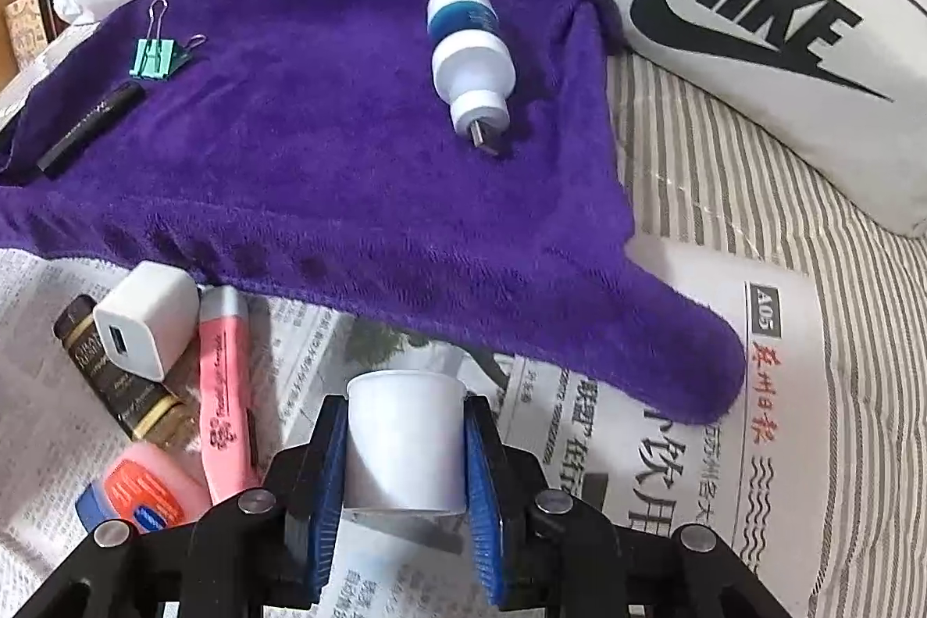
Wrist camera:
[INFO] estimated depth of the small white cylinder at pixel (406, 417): 3.9in
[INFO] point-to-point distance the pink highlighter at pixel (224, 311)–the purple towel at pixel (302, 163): 3.0in
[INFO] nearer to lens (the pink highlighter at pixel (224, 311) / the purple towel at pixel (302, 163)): the pink highlighter
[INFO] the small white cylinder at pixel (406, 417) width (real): 1.0in
